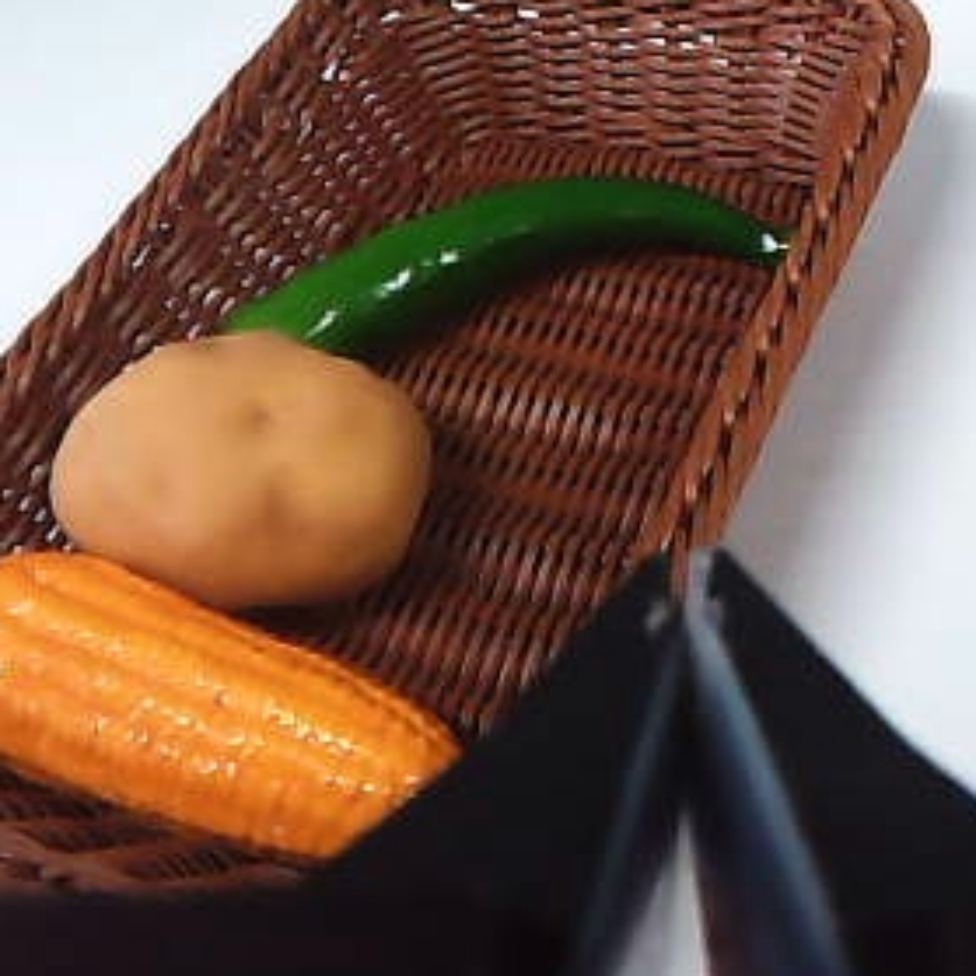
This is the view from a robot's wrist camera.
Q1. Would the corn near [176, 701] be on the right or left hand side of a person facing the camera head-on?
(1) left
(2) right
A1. 2

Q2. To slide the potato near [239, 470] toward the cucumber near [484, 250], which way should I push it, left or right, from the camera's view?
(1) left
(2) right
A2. 2

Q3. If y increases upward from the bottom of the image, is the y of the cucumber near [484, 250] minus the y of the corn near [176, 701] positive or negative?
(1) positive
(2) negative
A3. 1

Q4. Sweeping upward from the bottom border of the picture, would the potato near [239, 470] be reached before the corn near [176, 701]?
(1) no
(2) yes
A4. 1

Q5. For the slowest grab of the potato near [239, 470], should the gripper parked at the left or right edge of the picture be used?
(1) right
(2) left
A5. 1

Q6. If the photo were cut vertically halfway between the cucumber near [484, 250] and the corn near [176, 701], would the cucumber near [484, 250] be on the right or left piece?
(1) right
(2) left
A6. 1

